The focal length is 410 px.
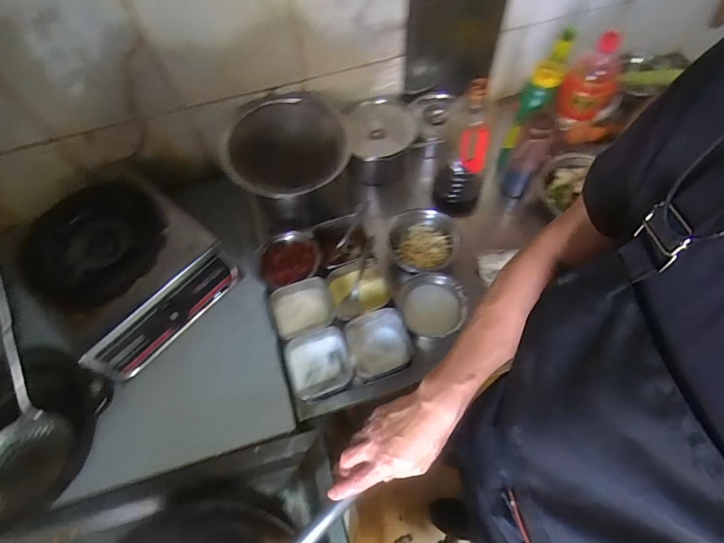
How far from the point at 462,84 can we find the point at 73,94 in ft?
2.809

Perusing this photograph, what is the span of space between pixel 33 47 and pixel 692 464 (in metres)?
0.935

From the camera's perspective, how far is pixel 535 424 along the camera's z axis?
0.382 m

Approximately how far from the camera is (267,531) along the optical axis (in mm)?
612

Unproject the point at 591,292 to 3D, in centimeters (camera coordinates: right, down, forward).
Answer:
(16.9, 1.6, 30.5)

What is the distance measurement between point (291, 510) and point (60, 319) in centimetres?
52.1

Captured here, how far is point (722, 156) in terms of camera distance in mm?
239

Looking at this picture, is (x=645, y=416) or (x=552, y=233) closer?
(x=645, y=416)

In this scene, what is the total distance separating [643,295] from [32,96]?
941mm

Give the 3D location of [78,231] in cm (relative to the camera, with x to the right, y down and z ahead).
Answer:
(-52.7, -7.4, 76.9)

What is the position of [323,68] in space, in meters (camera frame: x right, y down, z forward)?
(-0.078, -0.413, 0.842)

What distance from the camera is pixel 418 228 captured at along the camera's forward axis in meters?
0.871

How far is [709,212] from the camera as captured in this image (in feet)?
0.777

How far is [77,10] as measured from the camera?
607 mm

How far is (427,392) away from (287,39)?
26.24 inches

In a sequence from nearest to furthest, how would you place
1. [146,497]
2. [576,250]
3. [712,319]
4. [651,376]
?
[712,319] → [651,376] → [576,250] → [146,497]

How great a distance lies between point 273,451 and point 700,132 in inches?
27.20

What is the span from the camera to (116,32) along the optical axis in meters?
0.650

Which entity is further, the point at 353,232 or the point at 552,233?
the point at 353,232

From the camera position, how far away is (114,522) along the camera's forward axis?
2.140 feet

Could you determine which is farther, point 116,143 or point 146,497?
point 116,143

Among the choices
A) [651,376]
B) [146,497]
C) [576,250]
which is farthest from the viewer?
[146,497]

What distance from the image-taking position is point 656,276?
0.858ft
